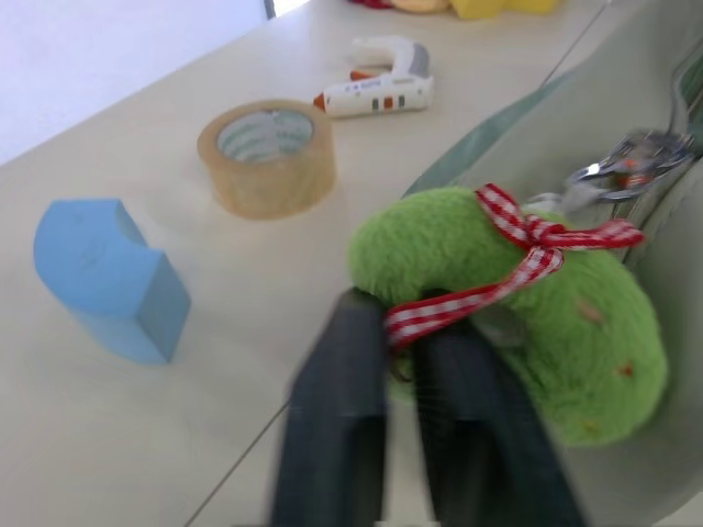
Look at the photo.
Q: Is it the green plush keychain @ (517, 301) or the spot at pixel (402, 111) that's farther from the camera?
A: The spot at pixel (402, 111).
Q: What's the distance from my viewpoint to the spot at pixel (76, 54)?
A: 58.2 cm.
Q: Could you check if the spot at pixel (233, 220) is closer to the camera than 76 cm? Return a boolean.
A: True
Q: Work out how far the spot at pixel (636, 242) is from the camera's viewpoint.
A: 7.8 cm.
